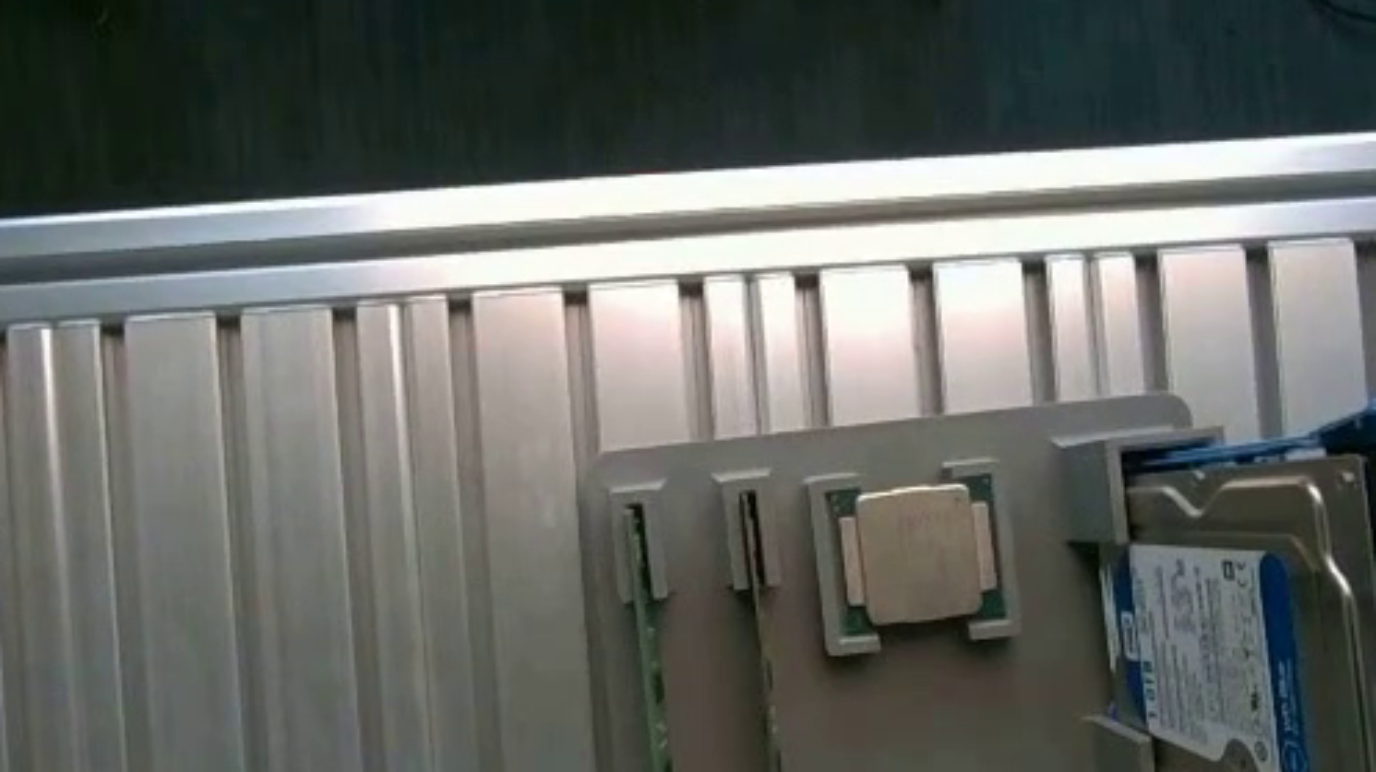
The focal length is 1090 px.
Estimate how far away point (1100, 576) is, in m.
0.361
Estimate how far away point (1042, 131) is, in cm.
126.3
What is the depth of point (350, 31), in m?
1.223
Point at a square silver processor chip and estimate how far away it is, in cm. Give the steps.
Pixel: (917, 532)
Endpoints: (917, 489), (931, 618)
Size in the image = sqrt((931 - 917)^2 + (618 - 489)^2) = 130 px
Physical size ≈ 4.2 cm
Depth = focal length * physical size / size in the image = 1090 * 4.2 / 130 = 35.2 cm
